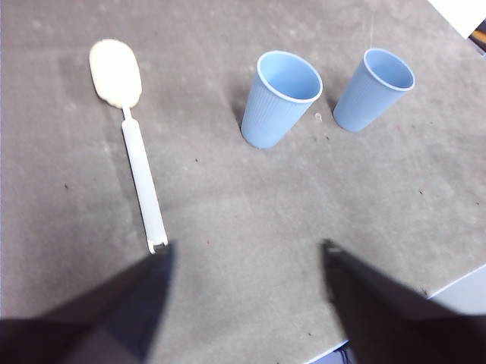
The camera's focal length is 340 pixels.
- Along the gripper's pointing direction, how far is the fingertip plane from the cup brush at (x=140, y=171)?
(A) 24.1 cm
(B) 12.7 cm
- (A) 24.1 cm
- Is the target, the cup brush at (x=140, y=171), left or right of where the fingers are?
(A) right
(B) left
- (B) left
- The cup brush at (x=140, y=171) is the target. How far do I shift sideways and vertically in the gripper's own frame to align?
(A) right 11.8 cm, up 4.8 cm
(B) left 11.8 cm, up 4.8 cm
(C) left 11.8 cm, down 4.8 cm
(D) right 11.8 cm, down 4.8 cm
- (C) left 11.8 cm, down 4.8 cm
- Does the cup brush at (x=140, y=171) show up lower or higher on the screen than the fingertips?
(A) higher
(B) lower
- (A) higher
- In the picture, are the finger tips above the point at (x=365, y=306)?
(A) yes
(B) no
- (A) yes
